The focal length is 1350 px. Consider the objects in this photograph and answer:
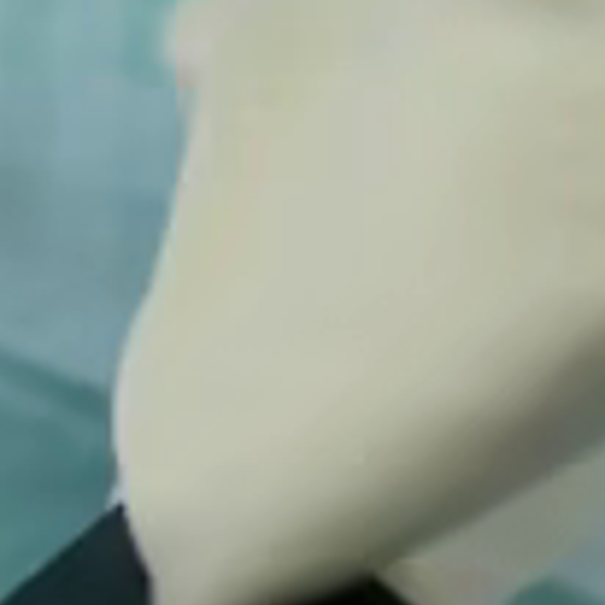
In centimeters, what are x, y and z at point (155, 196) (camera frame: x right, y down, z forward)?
(-5.0, -3.6, 45.2)

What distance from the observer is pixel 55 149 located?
49.0 cm

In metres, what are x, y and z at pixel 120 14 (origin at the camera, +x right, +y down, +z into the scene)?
(-0.062, -0.098, 0.454)

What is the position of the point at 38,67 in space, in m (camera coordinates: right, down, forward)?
(-0.098, -0.087, 0.492)

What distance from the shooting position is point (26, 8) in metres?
0.492

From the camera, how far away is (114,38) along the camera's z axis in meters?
0.458

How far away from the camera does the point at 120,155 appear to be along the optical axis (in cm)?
46.4

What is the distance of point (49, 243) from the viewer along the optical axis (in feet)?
1.641

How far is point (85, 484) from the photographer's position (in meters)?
0.502

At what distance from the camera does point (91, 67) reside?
470 mm

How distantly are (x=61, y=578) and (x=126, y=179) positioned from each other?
0.319 meters

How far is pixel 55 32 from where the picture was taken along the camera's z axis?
48.1cm

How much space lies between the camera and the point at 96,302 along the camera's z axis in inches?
19.06
